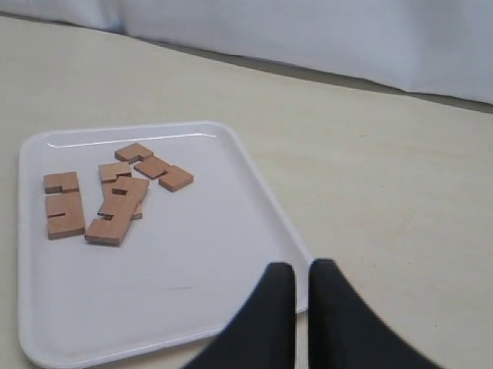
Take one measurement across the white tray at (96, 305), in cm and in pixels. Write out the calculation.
Actual size ≈ 20.0 cm
Edge pixels: (18, 254), (297, 234)
Size in the image = √((297 - 18)² + (254 - 234)²) = 280 px
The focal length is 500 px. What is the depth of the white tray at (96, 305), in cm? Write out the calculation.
Distance from the camera = focal length · actual size / size in the image = 500 · 20.0 / 280 = 35.7 cm
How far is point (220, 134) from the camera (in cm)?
52.0
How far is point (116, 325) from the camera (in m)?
0.318
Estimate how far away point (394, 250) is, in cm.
41.5
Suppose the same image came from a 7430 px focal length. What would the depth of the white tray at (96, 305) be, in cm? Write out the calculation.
Distance from the camera = focal length · actual size / size in the image = 7430 · 20.0 / 280 = 530.7 cm
